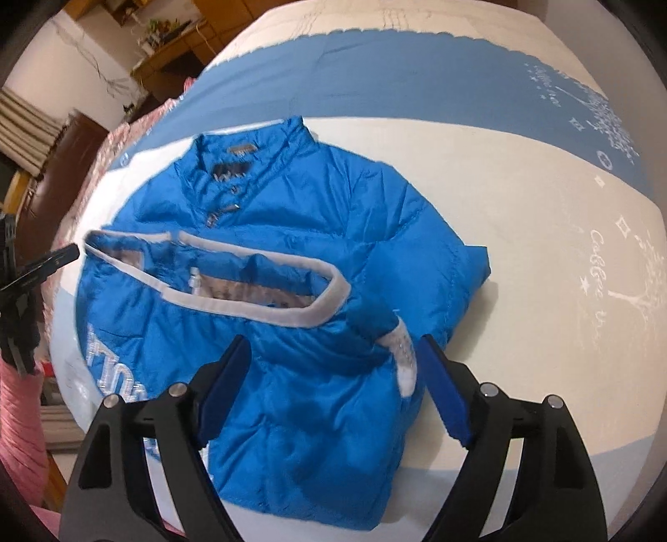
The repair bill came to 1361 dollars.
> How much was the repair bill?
1361 dollars
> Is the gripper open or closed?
The gripper is open, with its two jaws spread apart.
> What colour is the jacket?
The jacket is bright blue.
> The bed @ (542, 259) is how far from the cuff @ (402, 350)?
16.0 centimeters
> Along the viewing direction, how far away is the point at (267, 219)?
22.8 centimeters
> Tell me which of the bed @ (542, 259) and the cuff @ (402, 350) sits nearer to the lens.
the cuff
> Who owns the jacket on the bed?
The photo can't show who owns the jacket.
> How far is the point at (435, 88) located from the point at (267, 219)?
26.0 centimeters
